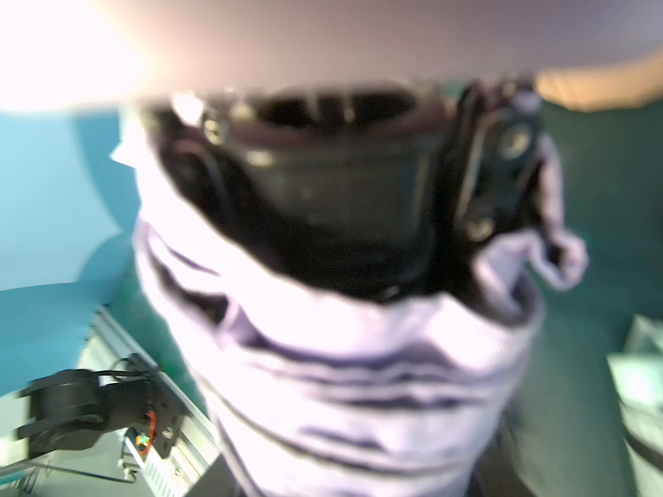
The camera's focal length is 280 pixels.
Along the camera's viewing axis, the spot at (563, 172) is 9.7 in out.
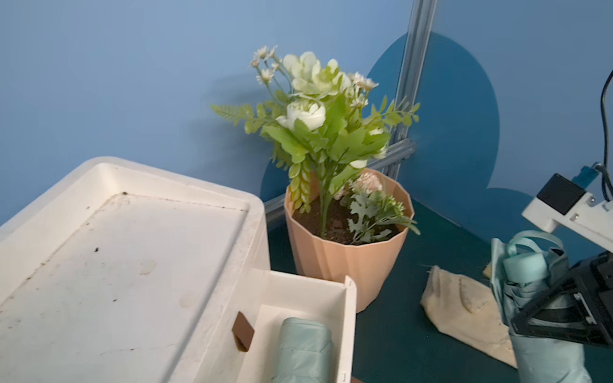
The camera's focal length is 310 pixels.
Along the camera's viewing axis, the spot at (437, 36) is 26.7 in out.
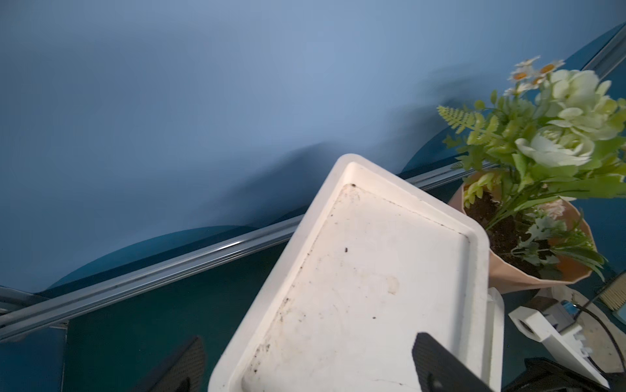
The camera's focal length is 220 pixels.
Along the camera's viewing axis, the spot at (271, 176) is 15.6 in out.
